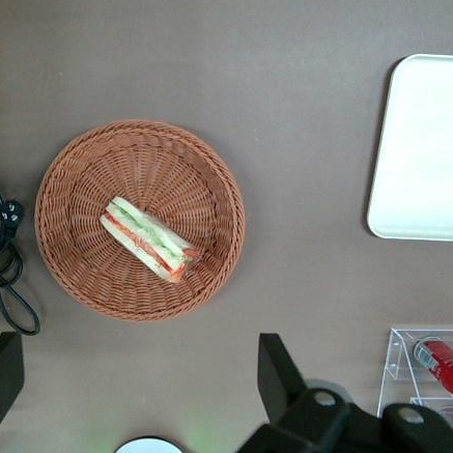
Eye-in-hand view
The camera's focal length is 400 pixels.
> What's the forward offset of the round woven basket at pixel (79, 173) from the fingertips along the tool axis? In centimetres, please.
42.7
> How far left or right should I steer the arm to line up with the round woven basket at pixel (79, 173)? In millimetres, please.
121 to the left
